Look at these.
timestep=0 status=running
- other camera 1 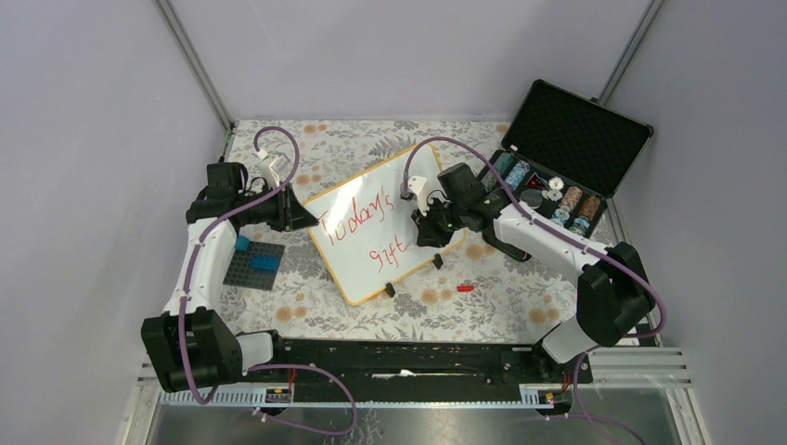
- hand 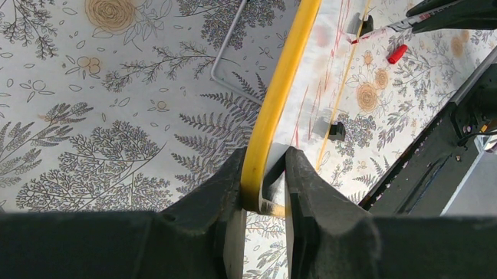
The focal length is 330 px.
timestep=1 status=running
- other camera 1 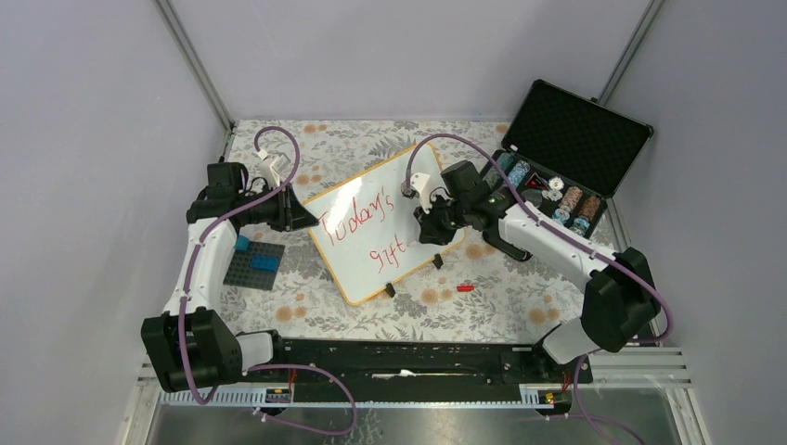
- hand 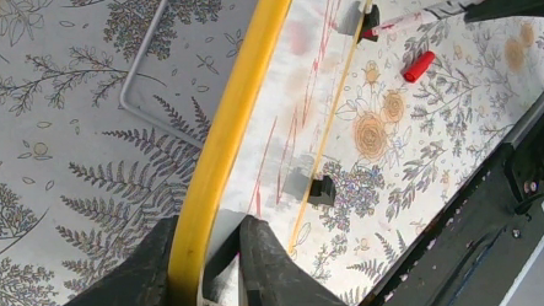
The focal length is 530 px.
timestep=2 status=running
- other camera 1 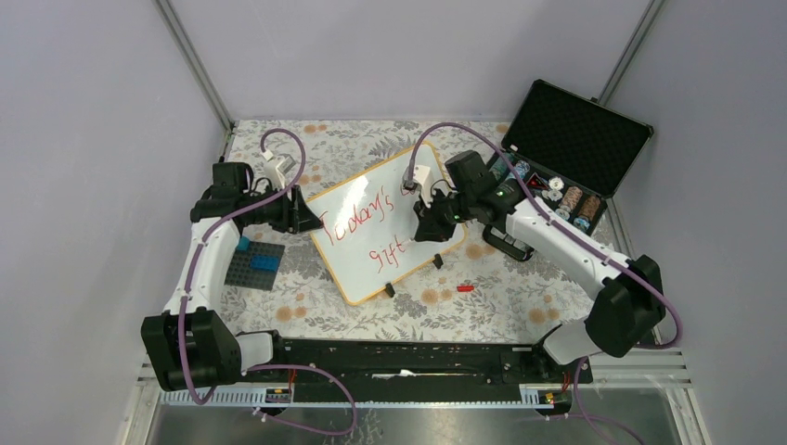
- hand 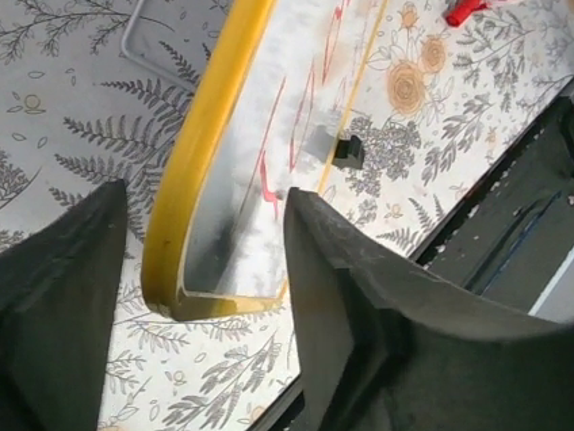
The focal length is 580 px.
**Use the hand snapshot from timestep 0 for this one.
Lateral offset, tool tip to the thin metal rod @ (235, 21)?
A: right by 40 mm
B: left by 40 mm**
B

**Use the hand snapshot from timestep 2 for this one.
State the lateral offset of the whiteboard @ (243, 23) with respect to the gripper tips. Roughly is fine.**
Right by 7 mm.

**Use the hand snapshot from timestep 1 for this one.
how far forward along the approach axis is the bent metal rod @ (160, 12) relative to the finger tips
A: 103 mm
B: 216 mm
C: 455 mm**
B

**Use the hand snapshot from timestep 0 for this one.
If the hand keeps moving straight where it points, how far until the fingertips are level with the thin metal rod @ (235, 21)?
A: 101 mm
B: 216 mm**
B

